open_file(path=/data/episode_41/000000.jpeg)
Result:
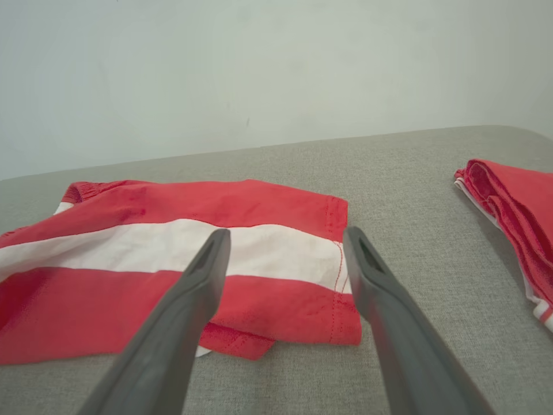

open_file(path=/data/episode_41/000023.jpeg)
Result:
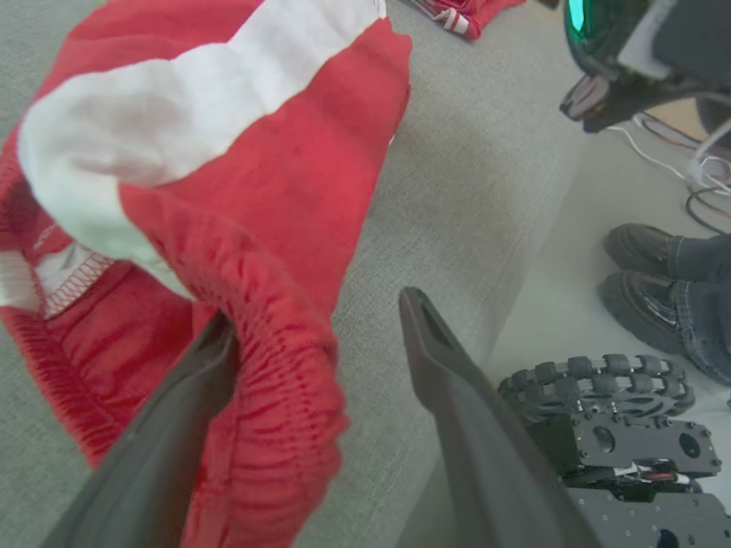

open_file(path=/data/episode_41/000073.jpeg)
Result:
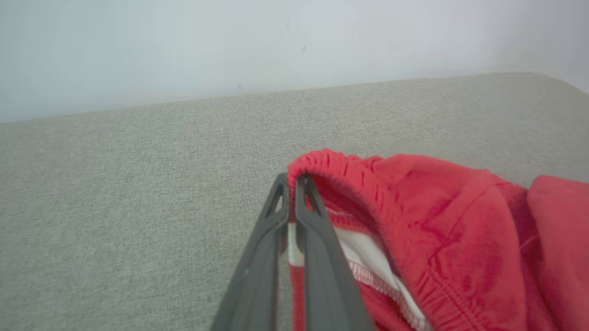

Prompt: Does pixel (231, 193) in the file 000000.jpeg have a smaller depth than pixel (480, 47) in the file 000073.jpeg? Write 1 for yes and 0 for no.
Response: 1

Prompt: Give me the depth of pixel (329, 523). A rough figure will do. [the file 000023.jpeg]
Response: Approx. 5 in.

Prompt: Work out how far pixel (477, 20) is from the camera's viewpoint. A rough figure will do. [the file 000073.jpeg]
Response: Approx. 18 in.

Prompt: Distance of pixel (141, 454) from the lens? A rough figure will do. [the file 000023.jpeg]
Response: Approx. 2 in.

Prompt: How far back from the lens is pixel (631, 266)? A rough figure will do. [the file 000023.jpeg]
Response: Approx. 30 in.

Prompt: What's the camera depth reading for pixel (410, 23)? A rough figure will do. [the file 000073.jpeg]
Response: Approx. 17 in.

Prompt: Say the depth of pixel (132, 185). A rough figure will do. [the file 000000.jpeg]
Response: Approx. 9 in.

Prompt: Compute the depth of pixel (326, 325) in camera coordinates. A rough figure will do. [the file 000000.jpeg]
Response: Approx. 6 in.

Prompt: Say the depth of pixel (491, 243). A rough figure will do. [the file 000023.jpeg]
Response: Approx. 8 in.

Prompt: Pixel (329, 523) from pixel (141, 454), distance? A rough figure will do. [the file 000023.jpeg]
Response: Approx. 4 in.

